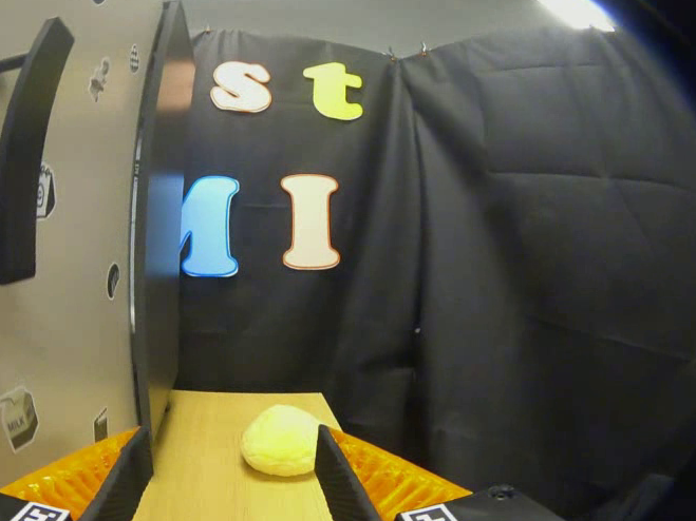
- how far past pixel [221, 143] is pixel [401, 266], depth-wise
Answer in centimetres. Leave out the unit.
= 13.0
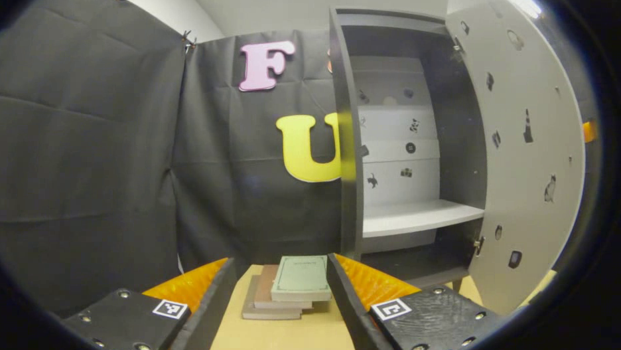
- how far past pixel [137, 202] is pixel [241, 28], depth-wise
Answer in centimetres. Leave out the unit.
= 155.4
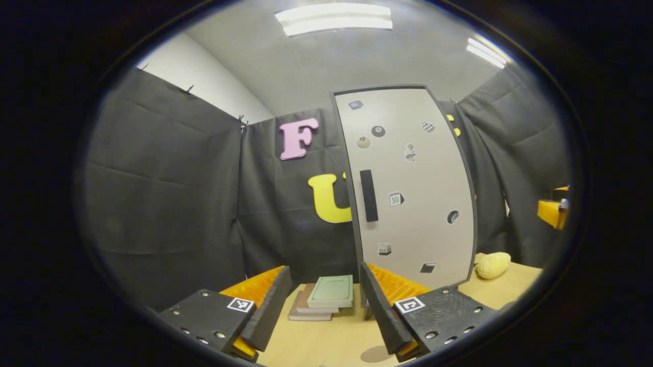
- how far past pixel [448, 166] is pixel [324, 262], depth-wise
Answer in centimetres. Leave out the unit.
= 48.7
